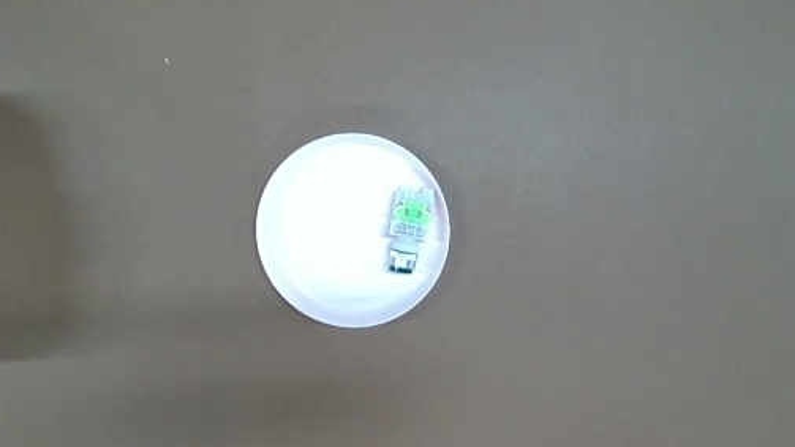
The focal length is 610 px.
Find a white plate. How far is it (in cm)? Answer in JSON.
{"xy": [327, 199], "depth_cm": 58.9}
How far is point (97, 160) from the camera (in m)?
0.582
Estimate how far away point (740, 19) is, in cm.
57.1
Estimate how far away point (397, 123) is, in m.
0.582
